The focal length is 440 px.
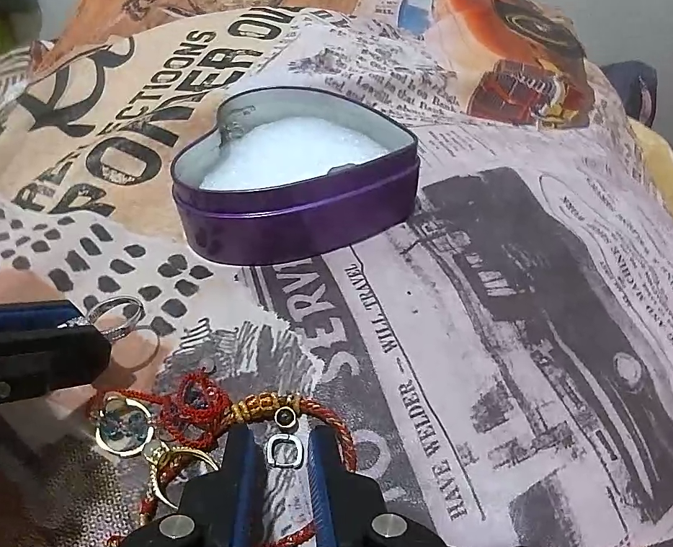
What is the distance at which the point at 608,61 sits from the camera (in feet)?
3.84

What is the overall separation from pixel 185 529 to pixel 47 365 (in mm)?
63

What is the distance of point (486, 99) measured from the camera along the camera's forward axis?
30.5 cm

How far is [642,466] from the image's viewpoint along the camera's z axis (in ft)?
0.35

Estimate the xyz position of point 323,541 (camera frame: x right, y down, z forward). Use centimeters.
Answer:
(-0.1, 4.9, 7.2)

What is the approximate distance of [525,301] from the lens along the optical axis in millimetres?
155

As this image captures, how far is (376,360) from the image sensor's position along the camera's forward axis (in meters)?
0.14

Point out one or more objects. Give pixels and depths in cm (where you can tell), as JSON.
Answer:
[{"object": "limp red bracelet", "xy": [288, 414]}, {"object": "tiny charm", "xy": [284, 450], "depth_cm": 11.7}]

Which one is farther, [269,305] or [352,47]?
[352,47]

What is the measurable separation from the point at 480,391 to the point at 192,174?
0.14 m

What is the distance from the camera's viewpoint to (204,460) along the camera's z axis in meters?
0.11

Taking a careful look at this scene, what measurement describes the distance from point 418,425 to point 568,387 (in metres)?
0.06

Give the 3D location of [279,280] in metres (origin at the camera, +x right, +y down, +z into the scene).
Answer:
(-0.021, 0.003, 0.163)

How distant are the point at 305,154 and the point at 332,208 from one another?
4.2 centimetres

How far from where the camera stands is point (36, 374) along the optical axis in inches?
3.62

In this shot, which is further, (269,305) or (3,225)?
(3,225)

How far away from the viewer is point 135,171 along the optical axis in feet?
0.71

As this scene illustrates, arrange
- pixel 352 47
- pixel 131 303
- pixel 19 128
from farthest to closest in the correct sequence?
pixel 352 47 > pixel 19 128 > pixel 131 303
